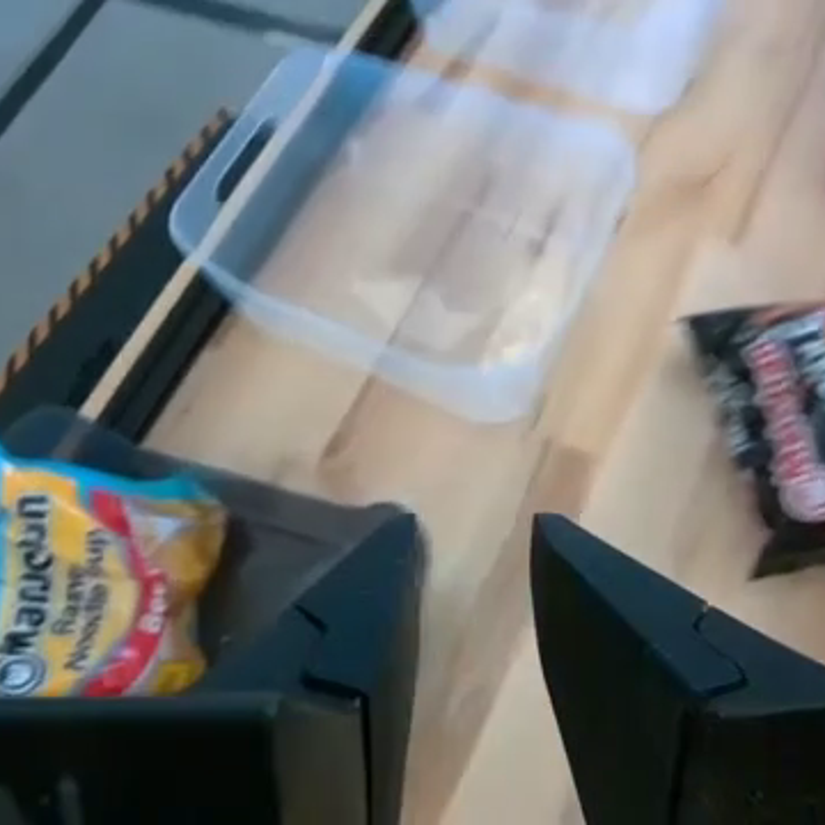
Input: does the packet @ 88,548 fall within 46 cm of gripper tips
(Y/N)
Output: Y
